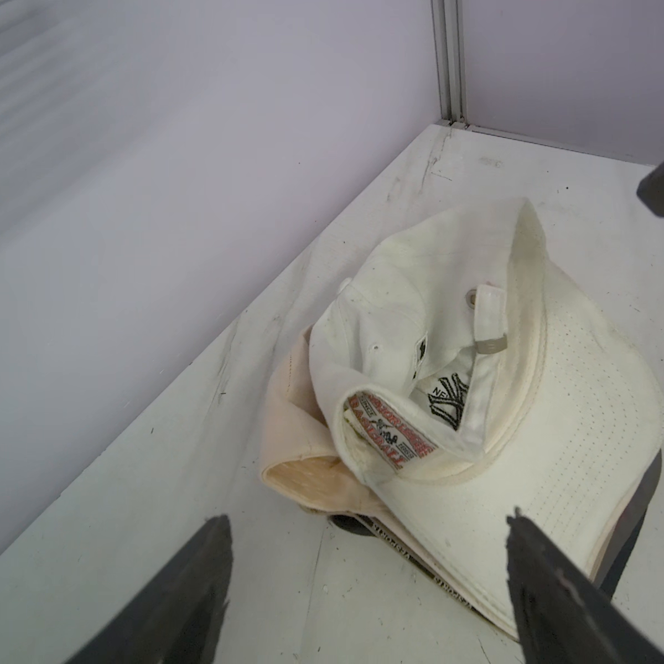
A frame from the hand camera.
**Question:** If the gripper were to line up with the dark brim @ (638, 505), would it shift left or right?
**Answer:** right

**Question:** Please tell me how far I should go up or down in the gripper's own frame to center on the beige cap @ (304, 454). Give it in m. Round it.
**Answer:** down by 0.04 metres

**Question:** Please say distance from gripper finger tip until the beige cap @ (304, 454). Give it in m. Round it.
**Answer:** 0.08 metres

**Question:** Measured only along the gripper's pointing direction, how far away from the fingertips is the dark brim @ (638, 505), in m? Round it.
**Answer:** 0.11 metres

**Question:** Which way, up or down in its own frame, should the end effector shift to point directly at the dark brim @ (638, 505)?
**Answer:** down

